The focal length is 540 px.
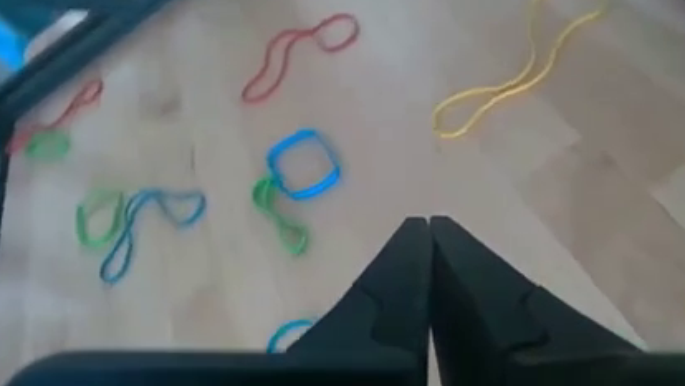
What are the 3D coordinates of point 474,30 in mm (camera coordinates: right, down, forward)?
(93, -115, 368)

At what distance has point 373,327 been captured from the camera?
0.210 ft

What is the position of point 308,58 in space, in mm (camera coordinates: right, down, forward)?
(-28, -113, 447)

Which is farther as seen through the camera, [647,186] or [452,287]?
[647,186]

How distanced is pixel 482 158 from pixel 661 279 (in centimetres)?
11.6

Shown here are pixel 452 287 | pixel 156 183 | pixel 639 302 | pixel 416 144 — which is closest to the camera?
pixel 452 287

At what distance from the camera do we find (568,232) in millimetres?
267

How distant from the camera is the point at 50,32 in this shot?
0.73m

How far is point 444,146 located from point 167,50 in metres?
0.37

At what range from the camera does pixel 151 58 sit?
0.59 meters

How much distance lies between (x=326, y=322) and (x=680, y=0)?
0.33 m

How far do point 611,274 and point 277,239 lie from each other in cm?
20.6

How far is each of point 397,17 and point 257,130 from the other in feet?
0.47

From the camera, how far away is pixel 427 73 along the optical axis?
371mm

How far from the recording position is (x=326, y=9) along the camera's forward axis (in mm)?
471

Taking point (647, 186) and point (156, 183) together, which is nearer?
point (647, 186)

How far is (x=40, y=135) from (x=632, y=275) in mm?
625

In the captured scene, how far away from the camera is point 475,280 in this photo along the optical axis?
0.08 metres

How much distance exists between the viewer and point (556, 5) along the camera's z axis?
0.34m

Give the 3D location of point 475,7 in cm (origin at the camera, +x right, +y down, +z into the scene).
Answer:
(9.7, -13.5, 37.9)

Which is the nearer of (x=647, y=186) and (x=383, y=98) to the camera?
(x=647, y=186)

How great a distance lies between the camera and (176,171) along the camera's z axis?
46.2 cm

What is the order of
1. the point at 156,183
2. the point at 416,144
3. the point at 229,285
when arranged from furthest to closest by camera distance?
the point at 156,183 > the point at 229,285 > the point at 416,144
